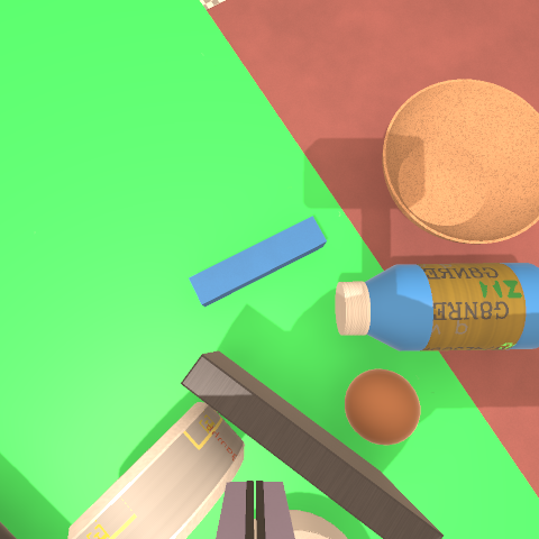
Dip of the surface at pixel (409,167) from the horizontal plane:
0°
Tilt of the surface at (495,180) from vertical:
36°
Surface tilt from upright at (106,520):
77°
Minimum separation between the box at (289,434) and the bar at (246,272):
2.8 centimetres
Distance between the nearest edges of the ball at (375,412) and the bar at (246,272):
7.6 centimetres
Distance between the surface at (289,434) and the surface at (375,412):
6.8 centimetres
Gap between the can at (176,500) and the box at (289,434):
0.7 centimetres
